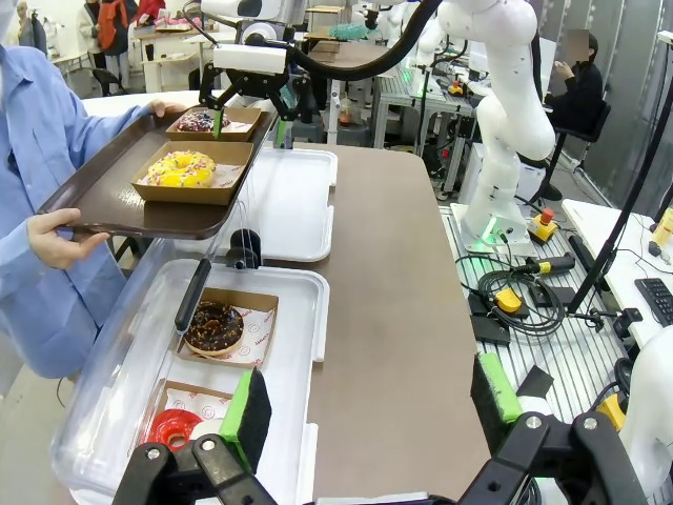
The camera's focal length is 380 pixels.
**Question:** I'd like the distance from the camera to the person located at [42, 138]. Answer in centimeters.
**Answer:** 43.5cm.

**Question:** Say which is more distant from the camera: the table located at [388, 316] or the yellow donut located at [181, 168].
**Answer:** It's the table.

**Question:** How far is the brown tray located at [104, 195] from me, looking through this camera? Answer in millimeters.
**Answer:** The depth is 458mm.

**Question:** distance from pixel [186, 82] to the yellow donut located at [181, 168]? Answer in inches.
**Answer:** That's roughly 130.6in.

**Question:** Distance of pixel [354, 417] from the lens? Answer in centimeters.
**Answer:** The camera is 48.3cm from pixel [354, 417].

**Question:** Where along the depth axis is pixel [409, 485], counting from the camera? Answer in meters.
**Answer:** I'd estimate 0.412m.

